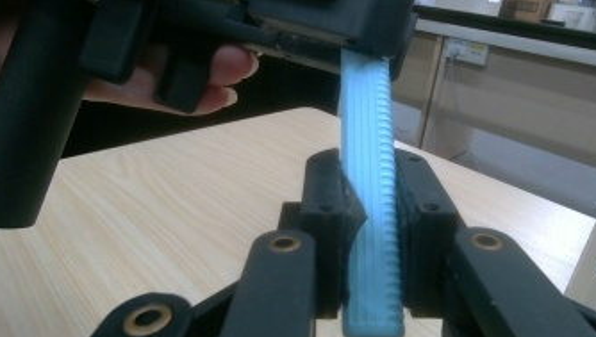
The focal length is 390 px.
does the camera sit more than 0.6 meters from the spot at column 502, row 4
yes

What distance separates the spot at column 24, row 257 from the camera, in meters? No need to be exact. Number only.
0.31

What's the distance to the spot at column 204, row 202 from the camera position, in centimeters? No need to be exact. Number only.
40

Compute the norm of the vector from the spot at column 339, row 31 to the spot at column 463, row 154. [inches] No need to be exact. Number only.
79

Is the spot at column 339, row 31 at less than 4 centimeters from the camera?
no

